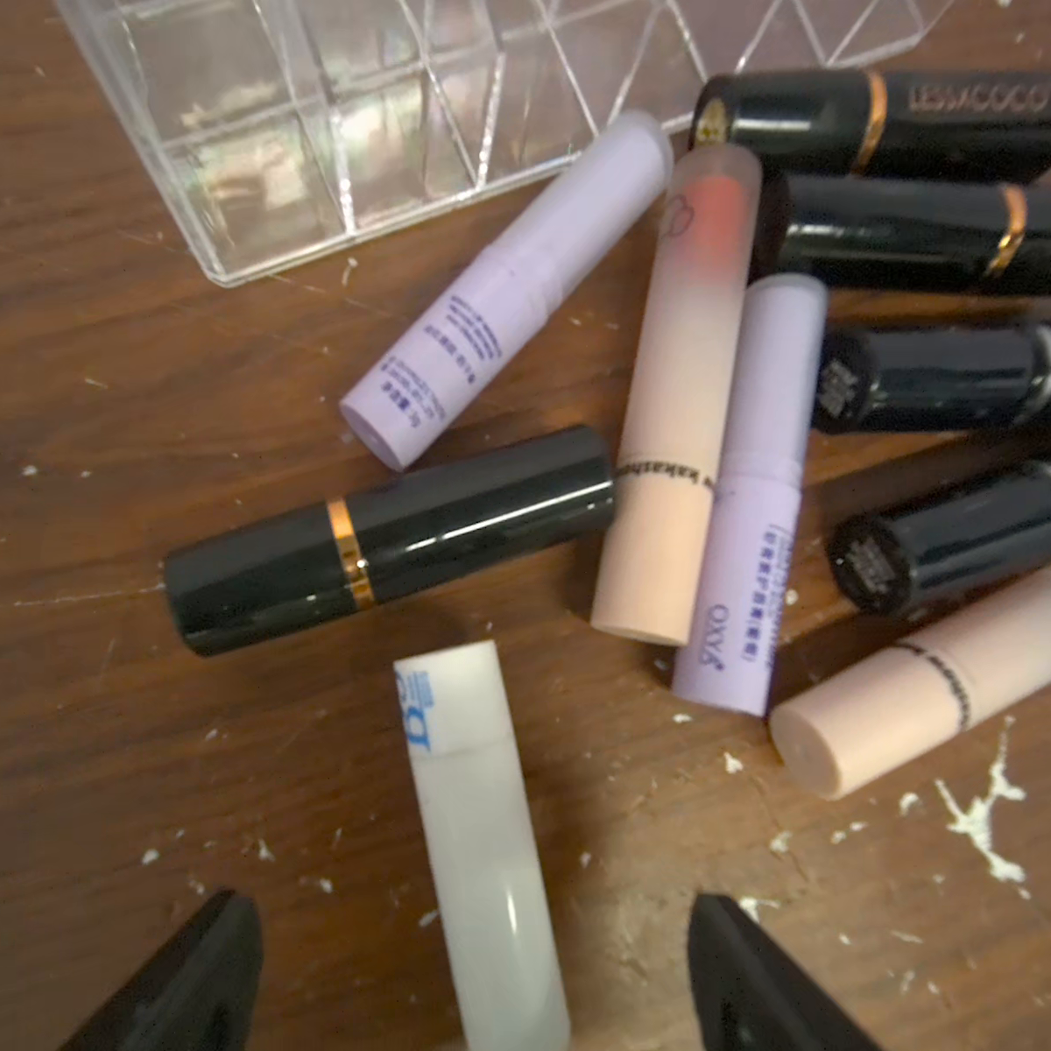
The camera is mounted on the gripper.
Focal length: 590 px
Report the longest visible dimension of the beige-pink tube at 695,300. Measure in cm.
9.8 centimetres.

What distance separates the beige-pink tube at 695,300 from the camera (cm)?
11.8 centimetres.

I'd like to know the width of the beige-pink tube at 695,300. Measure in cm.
1.8 centimetres.

